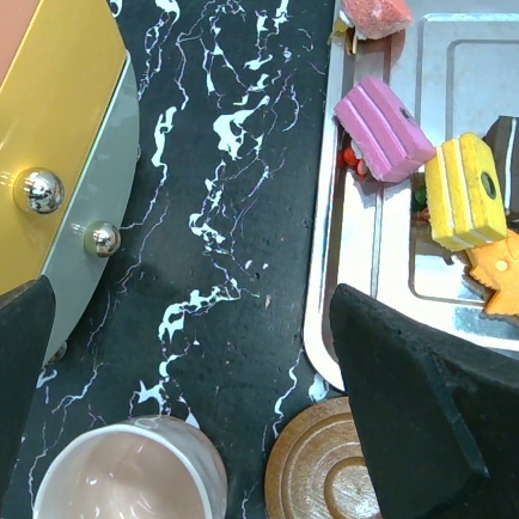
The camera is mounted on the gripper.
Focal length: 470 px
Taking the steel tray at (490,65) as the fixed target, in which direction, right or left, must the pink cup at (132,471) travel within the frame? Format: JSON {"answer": "right"}
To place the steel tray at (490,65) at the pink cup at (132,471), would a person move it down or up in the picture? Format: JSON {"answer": "down"}
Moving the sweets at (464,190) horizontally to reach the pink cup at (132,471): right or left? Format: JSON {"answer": "left"}
